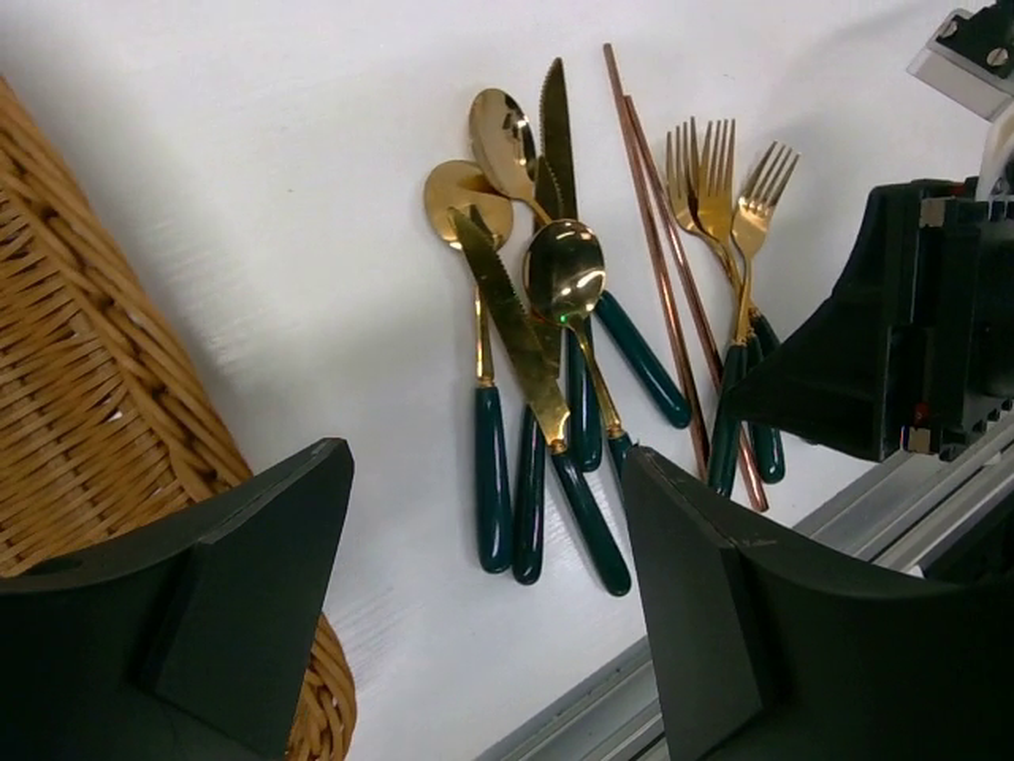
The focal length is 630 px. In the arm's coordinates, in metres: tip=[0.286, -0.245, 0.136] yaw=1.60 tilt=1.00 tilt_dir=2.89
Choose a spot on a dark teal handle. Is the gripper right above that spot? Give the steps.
Dark teal handle: at (607, 558)
Spot straight below the gripper: (380, 441)
Offset right in the picture ≈ 0.105 m
Offset up in the picture ≈ -0.056 m
Picture right, in the arm's axes = (cos(yaw), sin(yaw)) = (cos(1.60), sin(1.60)) = (-0.029, 1.000)
Picture up, in the arm's axes = (-sin(yaw), cos(yaw)) = (-1.000, -0.029)
Move = offset right * picture right + offset up * picture up = 0.105 * (-0.029, 1.000) + (-0.056) * (-1.000, -0.029) = (0.053, 0.107) m
Target = tip + move = (0.286, -0.245) + (0.053, 0.107) = (0.339, -0.138) m
Distance to move = sqrt(0.053^2 + 0.107^2) = 0.119 m
Lined up (within 0.02 m)? 0.119 >= 0.02, so no
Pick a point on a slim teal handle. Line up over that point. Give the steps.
Slim teal handle: at (495, 522)
Spot straight below the gripper: (380, 441)
Offset right in the picture ≈ 0.049 m
Offset up in the picture ≈ -0.035 m
Picture right, in the arm's axes = (cos(yaw), sin(yaw)) = (cos(1.60), sin(1.60)) = (-0.029, 1.000)
Picture up, in the arm's axes = (-sin(yaw), cos(yaw)) = (-1.000, -0.029)
Move = offset right * picture right + offset up * picture up = 0.049 * (-0.029, 1.000) + (-0.035) * (-1.000, -0.029) = (0.034, 0.050) m
Target = tip + move = (0.286, -0.245) + (0.034, 0.050) = (0.320, -0.195) m
Distance to move = sqrt(0.034^2 + 0.050^2) = 0.060 m
Lined up before the move (within 0.02 m)? 0.060 >= 0.02, so no
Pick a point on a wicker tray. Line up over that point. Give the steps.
Wicker tray: at (114, 439)
Spot straight below the gripper: (380, 441)
Offset right in the picture ≈ -0.096 m
Offset up in the picture ≈ 0.001 m
Picture right, in the arm's axes = (cos(yaw), sin(yaw)) = (cos(1.60), sin(1.60)) = (-0.029, 1.000)
Picture up, in the arm's axes = (-sin(yaw), cos(yaw)) = (-1.000, -0.029)
Move = offset right * picture right + offset up * picture up = -0.096 * (-0.029, 1.000) + 0.001 * (-1.000, -0.029) = (0.002, -0.096) m
Target = tip + move = (0.286, -0.245) + (0.002, -0.096) = (0.288, -0.341) m
Distance to move = sqrt(0.002^2 + (-0.096)^2) = 0.096 m
Lined up before the move (within 0.02 m)? 0.096 >= 0.02, so no
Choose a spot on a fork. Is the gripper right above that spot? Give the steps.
Fork: at (766, 183)
Spot straight below the gripper: (380, 441)
Offset right in the picture ≈ 0.206 m
Offset up in the picture ≈ 0.140 m
Picture right, in the arm's axes = (cos(yaw), sin(yaw)) = (cos(1.60), sin(1.60)) = (-0.029, 1.000)
Picture up, in the arm's axes = (-sin(yaw), cos(yaw)) = (-1.000, -0.029)
Move = offset right * picture right + offset up * picture up = 0.206 * (-0.029, 1.000) + 0.140 * (-1.000, -0.029) = (-0.146, 0.202) m
Target = tip + move = (0.286, -0.245) + (-0.146, 0.202) = (0.140, -0.043) m
Distance to move = sqrt((-0.146)^2 + 0.202^2) = 0.249 m
Lined up (within 0.02 m)? 0.249 >= 0.02, so no
